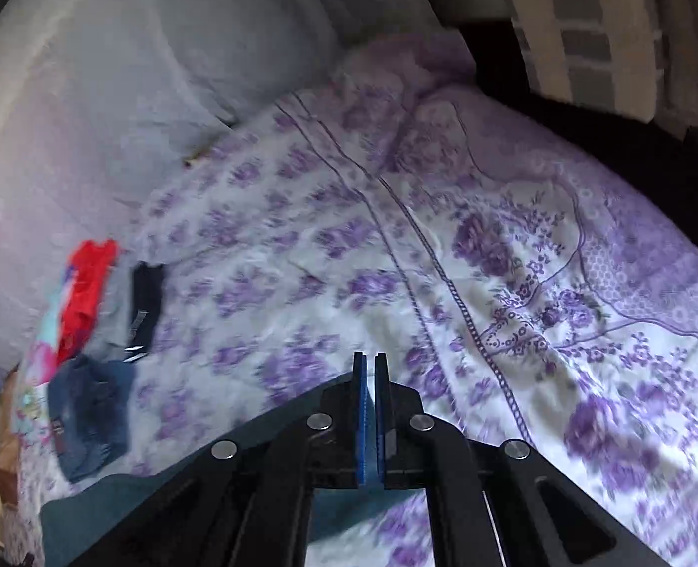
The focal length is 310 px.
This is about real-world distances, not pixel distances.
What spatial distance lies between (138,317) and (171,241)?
0.15 metres

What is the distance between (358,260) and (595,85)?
279 millimetres

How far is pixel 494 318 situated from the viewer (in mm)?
188

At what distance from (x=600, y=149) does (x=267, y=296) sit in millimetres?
378

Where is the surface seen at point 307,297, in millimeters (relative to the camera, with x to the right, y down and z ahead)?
(-40, 13, 292)

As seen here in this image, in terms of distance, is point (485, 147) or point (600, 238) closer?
point (600, 238)

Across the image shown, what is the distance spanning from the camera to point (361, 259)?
0.29m

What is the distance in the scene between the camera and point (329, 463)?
0.06 m

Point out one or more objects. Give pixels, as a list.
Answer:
- teal pants (99, 517)

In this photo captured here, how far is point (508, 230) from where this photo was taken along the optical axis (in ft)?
0.74

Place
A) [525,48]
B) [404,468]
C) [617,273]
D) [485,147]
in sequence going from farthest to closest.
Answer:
1. [485,147]
2. [525,48]
3. [617,273]
4. [404,468]

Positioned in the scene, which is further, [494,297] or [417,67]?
[417,67]

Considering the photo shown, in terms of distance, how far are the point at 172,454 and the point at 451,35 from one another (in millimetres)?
600

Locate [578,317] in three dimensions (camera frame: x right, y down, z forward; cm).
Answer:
(14.4, 2.1, 15.3)

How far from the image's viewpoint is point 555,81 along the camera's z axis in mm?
184

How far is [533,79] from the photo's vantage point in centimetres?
22.1

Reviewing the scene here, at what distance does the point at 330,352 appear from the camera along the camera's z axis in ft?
0.78

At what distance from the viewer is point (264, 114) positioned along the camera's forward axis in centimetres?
44.0
